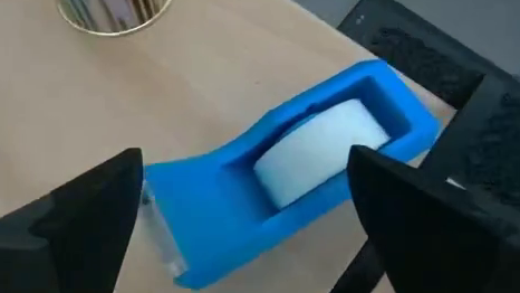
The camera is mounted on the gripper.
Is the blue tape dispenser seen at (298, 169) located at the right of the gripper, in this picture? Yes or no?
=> yes
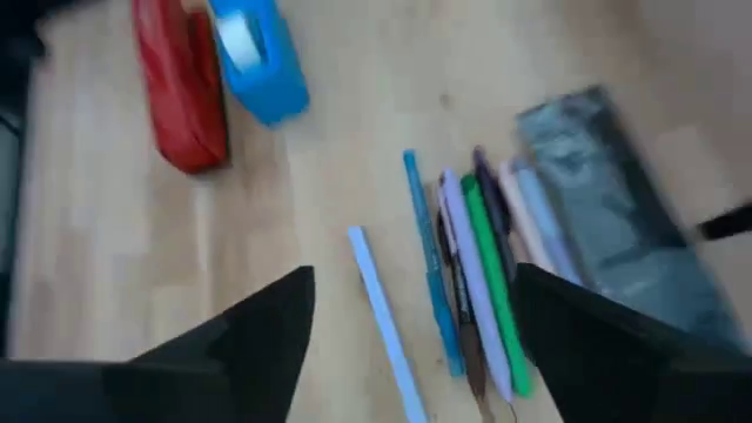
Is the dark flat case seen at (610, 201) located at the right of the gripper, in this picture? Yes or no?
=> yes
